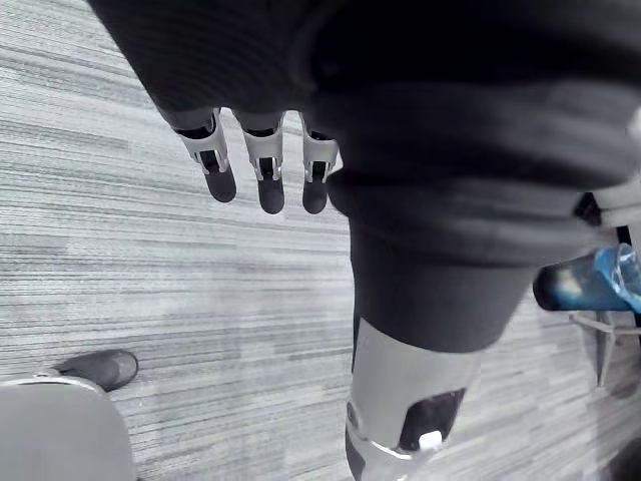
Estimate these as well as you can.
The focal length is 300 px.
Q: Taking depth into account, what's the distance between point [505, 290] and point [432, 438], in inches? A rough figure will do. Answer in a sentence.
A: The distance from point [505, 290] to point [432, 438] is 2 in.
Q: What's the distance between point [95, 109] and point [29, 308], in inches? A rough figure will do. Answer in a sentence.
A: From point [95, 109] to point [29, 308] it is 14 in.
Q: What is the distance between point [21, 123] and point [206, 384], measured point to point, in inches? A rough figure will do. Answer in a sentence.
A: From point [21, 123] to point [206, 384] it is 21 in.
